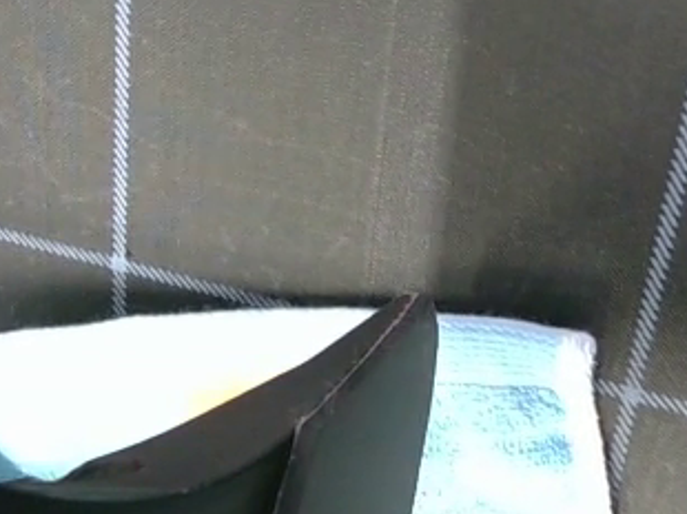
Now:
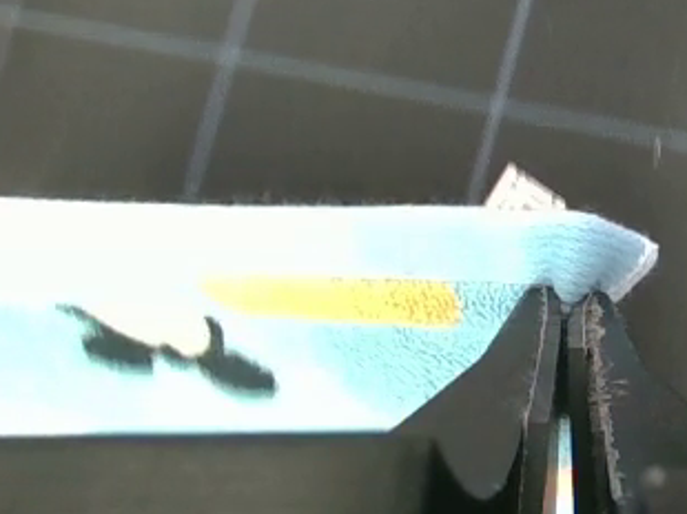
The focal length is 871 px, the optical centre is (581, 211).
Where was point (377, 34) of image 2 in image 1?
out of view
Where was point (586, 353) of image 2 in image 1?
on the gripper
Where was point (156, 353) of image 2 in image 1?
out of view
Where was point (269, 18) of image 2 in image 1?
out of view
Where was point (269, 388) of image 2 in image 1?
out of view
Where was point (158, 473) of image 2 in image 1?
on the gripper
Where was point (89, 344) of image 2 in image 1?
out of view
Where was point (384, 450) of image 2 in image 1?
on the gripper
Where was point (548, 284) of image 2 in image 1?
moved
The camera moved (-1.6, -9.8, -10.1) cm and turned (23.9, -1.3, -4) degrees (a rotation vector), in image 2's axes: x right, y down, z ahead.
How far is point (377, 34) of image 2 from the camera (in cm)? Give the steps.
Match in image 1: out of view, so can't triangulate
Estimated depth ≈ 29.6 cm
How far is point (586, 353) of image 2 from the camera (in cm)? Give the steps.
Match in image 1: it moves with the camera, so can't triangulate
Estimated depth ≈ 11.7 cm
